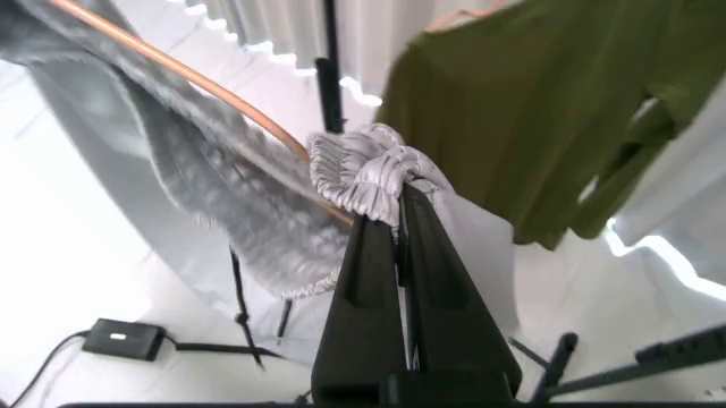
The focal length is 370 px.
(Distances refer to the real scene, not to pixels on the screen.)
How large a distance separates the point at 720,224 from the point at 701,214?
52 mm

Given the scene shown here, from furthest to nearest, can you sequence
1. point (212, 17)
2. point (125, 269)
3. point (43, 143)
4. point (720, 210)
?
point (212, 17) → point (43, 143) → point (125, 269) → point (720, 210)

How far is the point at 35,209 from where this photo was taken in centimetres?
137.4

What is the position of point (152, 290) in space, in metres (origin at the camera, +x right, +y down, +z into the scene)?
(-0.689, 0.295, 1.204)

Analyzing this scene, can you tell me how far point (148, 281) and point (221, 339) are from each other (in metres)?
0.34

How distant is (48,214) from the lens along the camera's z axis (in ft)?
4.47

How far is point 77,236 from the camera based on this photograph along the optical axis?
4.303 feet

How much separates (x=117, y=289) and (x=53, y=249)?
1.030 ft

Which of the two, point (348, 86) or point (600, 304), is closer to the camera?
point (600, 304)

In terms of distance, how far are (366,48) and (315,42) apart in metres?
0.27

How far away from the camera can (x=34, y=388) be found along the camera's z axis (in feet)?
3.38

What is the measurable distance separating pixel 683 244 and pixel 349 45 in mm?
1356

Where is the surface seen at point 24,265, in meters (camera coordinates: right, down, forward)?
(-1.160, 0.221, 1.243)

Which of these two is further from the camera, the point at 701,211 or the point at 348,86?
the point at 348,86

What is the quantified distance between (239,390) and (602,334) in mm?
1095

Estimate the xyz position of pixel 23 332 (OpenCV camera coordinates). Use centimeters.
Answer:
(-104.7, 40.7, 111.7)

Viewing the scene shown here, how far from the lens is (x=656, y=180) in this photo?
3.397 ft

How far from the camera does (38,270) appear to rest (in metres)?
1.24

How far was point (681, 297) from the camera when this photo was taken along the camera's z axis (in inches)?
45.71

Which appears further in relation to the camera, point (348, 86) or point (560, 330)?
point (348, 86)

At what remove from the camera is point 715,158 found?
90.6cm

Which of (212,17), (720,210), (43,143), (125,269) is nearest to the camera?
(720,210)

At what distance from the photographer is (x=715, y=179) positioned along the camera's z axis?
938 mm
